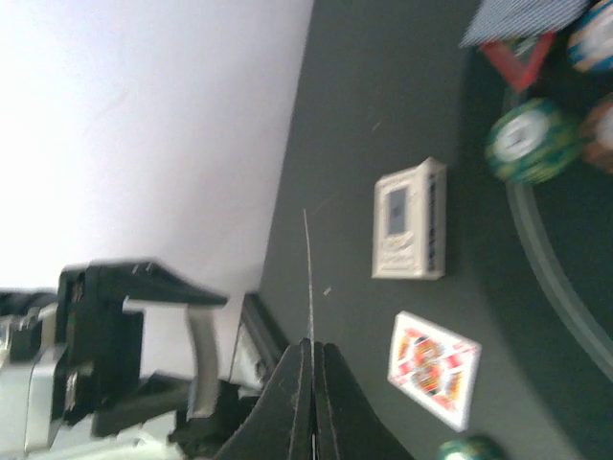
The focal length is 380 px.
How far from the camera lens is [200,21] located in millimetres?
621

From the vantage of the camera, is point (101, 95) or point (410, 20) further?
point (101, 95)

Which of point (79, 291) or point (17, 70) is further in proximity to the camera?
point (17, 70)

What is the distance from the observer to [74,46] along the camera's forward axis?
568 mm

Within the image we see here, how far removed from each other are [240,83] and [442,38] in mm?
433

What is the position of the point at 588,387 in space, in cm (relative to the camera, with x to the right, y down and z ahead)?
(14.6, 8.0, 18.9)

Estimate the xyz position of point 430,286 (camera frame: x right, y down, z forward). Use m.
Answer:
(0.103, 0.044, 0.301)

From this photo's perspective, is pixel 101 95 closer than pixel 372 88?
No

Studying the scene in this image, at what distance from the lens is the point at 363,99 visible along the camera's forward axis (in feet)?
1.404

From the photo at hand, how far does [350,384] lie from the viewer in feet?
0.222

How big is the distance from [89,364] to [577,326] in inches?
11.39

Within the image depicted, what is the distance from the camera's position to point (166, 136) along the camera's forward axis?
64.9cm

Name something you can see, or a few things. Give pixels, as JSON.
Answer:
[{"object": "thin card", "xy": [310, 297]}]

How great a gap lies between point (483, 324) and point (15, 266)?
0.704 metres

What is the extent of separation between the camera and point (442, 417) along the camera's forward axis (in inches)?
10.83

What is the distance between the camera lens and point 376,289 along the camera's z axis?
0.367 m

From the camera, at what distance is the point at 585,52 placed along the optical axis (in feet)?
0.647

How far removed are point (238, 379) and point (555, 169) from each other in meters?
0.690
